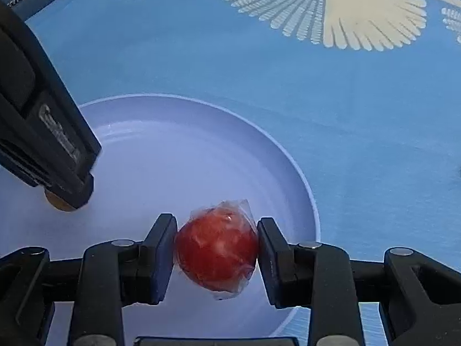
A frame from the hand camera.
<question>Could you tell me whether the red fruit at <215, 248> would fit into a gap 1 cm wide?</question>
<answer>no</answer>
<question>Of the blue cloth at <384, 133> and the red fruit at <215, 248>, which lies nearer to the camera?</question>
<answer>the red fruit</answer>
